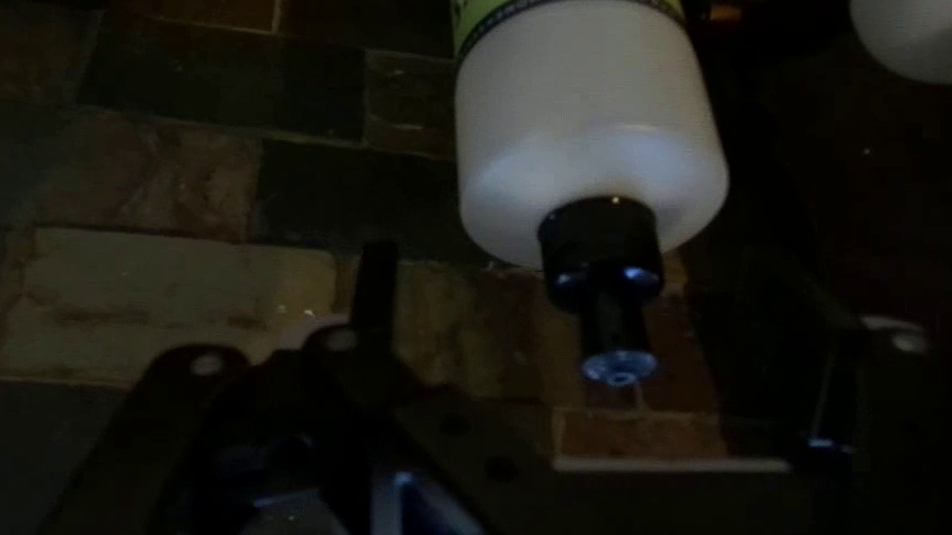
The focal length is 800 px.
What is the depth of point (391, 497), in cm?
9.8
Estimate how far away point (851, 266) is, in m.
0.25
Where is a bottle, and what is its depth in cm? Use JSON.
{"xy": [591, 162], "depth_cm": 17.3}
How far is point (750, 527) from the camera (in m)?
0.09
